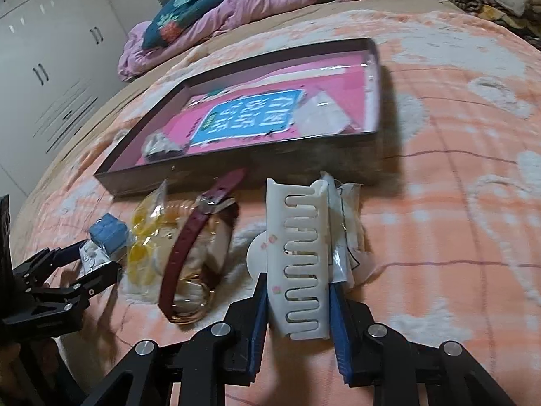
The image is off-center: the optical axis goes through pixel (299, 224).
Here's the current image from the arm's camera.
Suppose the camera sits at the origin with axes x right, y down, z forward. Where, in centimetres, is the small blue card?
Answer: (-4.0, -10.8, 24.5)
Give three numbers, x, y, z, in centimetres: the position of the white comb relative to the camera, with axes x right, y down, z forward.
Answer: (-0.1, -0.3, 11.3)
